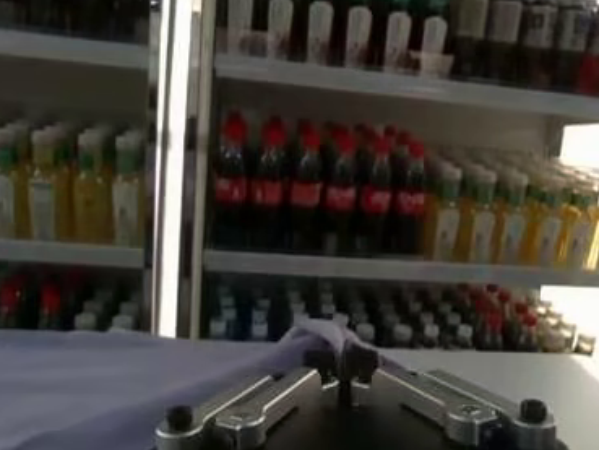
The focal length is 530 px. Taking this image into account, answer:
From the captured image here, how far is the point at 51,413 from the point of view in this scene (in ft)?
1.239

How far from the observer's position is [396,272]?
1.048 meters

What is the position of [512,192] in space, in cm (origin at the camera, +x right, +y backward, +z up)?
(43.1, -105.5, 6.5)

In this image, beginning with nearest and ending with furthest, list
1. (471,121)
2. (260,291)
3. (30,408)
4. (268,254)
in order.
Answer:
(30,408), (268,254), (260,291), (471,121)

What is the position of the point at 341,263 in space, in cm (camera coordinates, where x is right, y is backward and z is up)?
(8.4, -103.0, -7.6)

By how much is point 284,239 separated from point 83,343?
61.2cm

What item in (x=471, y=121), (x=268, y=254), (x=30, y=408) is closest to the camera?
(x=30, y=408)

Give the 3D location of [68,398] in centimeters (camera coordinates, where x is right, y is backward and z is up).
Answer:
(-17.0, -39.7, -12.8)

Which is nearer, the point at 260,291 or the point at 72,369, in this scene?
the point at 72,369

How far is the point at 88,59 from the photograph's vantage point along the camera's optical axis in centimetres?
94.2

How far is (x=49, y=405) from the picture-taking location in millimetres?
386

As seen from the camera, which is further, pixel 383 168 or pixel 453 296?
pixel 453 296

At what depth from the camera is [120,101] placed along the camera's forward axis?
128.3 centimetres

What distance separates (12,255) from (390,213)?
70.9 centimetres

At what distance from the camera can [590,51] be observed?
1056 mm

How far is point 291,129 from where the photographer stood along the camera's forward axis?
1.301 meters

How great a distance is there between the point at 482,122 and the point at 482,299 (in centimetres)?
48.7

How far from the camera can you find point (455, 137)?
4.593 ft

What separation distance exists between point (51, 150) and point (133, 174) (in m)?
0.149

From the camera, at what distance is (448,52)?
3.451ft

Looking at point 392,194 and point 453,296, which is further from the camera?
point 453,296

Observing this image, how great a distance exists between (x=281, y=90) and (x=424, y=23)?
0.408 meters

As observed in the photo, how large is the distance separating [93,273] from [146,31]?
0.547 m
